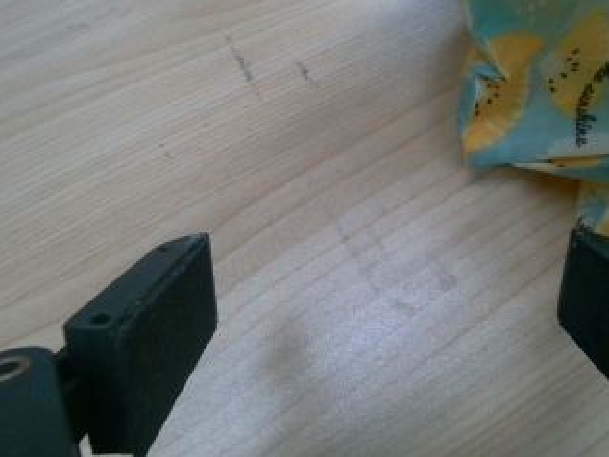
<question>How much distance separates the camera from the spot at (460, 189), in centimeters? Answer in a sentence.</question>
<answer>Along the camera's viewing axis, the spot at (460, 189) is 13.8 centimeters out.</answer>
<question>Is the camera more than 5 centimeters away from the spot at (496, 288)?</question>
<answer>yes</answer>
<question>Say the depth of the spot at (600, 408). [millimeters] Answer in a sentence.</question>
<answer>The camera sees the spot at (600, 408) at a depth of 105 millimeters.</answer>
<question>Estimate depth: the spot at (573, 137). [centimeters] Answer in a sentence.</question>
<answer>The camera sees the spot at (573, 137) at a depth of 11.4 centimeters.</answer>
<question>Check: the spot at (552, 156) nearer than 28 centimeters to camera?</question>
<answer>yes</answer>
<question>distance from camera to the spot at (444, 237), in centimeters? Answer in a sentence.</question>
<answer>From where the picture was taken, the spot at (444, 237) is about 13.3 centimeters away.</answer>
